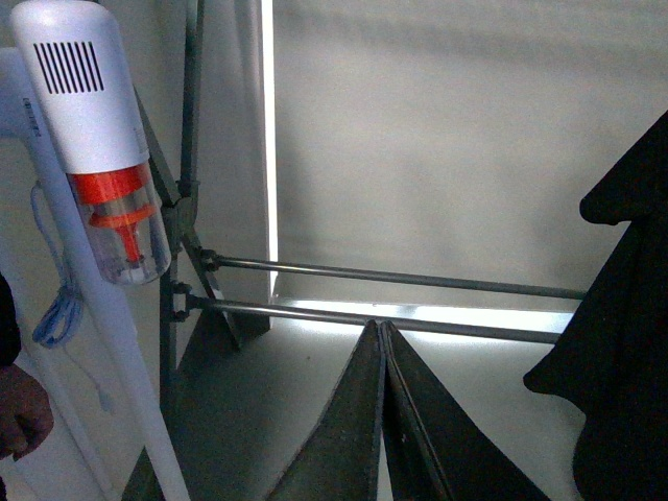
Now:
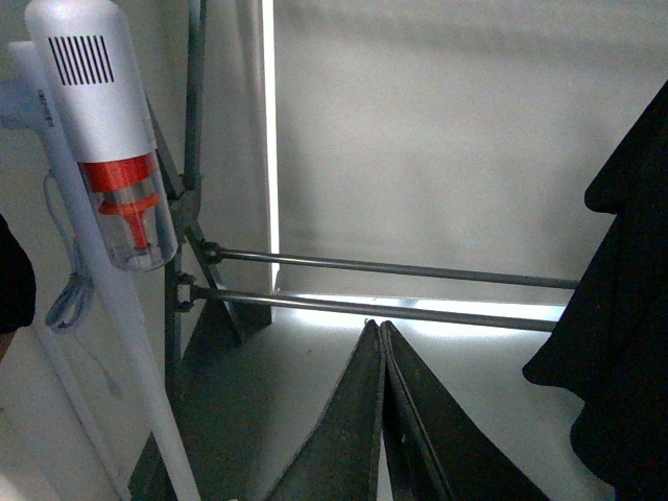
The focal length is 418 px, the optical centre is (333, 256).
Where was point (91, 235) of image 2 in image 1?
[80, 248]
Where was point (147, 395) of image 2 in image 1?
[140, 410]
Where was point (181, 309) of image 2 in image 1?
[176, 319]
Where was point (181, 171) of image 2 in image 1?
[177, 178]
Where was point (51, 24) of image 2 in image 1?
[37, 30]
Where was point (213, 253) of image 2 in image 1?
[210, 260]
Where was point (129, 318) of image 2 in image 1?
[121, 333]
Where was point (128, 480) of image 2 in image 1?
[122, 493]
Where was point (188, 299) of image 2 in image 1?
[184, 308]
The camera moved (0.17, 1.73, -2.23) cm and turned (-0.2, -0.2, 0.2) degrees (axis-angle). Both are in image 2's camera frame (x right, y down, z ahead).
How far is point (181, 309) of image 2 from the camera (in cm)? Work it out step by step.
In image 1: (176, 319)
Lens distortion: small
With the camera's turn undone = (176, 319) rotated by (0.2, 0.2, -0.2) degrees = (178, 318)
Disparity in y = 318 - 309 = 9 px, too small to triangulate
Depth ≈ 97.3 cm
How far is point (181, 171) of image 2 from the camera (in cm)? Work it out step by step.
In image 1: (177, 178)
Lens distortion: small
With the camera's turn undone = (177, 178) rotated by (0.2, 0.2, -0.2) degrees = (178, 177)
Disparity in y = 177 - 171 = 6 px, too small to triangulate
Depth ≈ 98.5 cm
